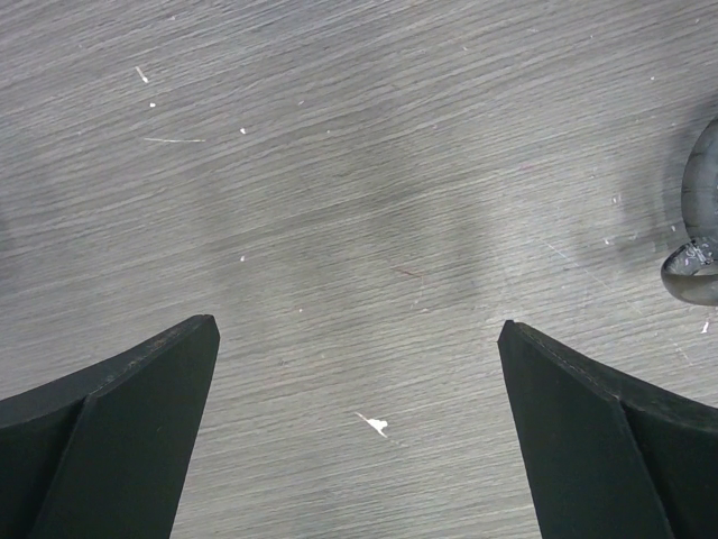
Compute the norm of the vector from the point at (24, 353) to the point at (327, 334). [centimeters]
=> approx 20.2 cm
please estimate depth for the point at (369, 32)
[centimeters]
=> I'd say 26.0 cm.
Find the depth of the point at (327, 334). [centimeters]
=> Approximately 28.7 cm.
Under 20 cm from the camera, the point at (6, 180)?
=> No
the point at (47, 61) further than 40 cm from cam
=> No
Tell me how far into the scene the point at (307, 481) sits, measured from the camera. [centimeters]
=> About 30.3 cm.
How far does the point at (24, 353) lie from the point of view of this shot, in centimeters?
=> Close to 31.4 cm.
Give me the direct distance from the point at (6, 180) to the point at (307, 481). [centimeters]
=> My estimate is 26.4 cm.
